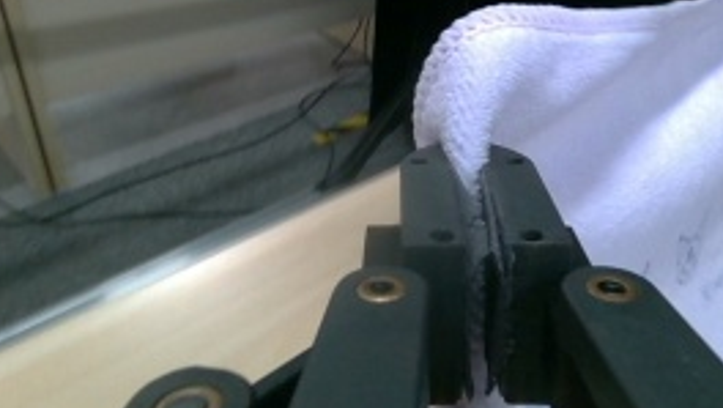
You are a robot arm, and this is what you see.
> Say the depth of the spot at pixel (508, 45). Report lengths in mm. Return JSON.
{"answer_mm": 126}
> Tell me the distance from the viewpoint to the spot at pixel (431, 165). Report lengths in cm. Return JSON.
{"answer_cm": 9.9}
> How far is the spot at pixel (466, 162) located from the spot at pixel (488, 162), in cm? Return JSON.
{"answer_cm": 0.4}
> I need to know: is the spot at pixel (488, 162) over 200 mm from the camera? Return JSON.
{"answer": false}
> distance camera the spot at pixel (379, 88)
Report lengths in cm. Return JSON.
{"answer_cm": 161.6}
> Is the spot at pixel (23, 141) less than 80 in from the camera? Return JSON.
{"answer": true}
